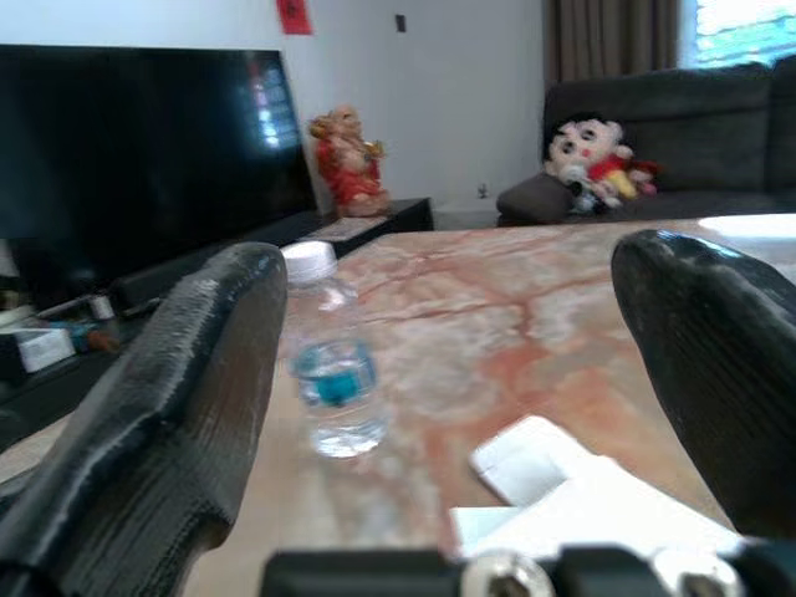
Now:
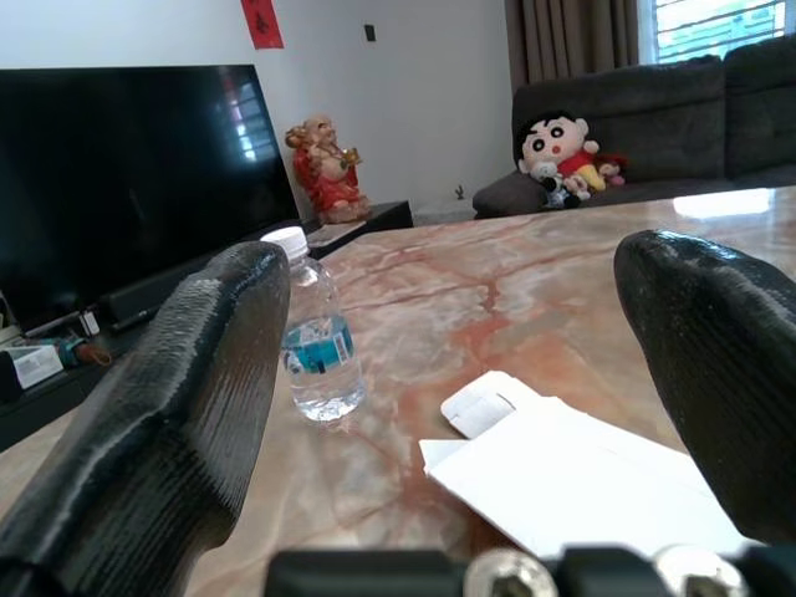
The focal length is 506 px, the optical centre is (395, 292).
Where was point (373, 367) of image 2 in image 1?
[396, 395]
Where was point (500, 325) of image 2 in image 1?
[537, 355]
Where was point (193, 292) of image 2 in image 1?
on the gripper
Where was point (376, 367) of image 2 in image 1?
[398, 395]
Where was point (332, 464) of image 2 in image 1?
[348, 513]
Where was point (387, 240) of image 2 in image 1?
[410, 243]
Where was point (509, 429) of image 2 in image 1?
[560, 506]
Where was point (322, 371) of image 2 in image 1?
[341, 405]
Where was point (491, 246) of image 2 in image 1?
[523, 260]
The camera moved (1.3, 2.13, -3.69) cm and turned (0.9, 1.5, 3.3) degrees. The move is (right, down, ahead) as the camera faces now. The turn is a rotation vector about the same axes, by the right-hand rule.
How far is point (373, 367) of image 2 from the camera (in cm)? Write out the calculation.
Same point in image 1: (396, 395)
Lens distortion: small
Without the rotation = (396, 395) rotated by (-0.9, -1.5, -3.3) degrees = (389, 403)
Parallax in y = 403 - 367 = 36 px
Pixels from centre = 403 - 292 = 111 px
Depth = (focal length * move down - pixels from centre * move ahead) / parallax = (506 * 2.13 - 111 * (-3.69)) / 36 = (1077.78 - (-409.59)) / 36 = 1487.37 / 36 = 41.3 cm
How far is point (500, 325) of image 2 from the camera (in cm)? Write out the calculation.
Same point in image 1: (537, 355)
Lens distortion: small
Without the rotation = (537, 355) rotated by (-0.9, -1.5, -3.3) degrees = (527, 355)
Parallax in y = 355 - 325 = 30 px
Pixels from centre = 355 - 292 = 63 px
Depth = (focal length * move down - pixels from centre * move ahead) / parallax = (506 * 2.13 - 63 * (-3.69)) / 30 = (1077.78 - (-232.47)) / 30 = 1310.25 / 30 = 43.7 cm
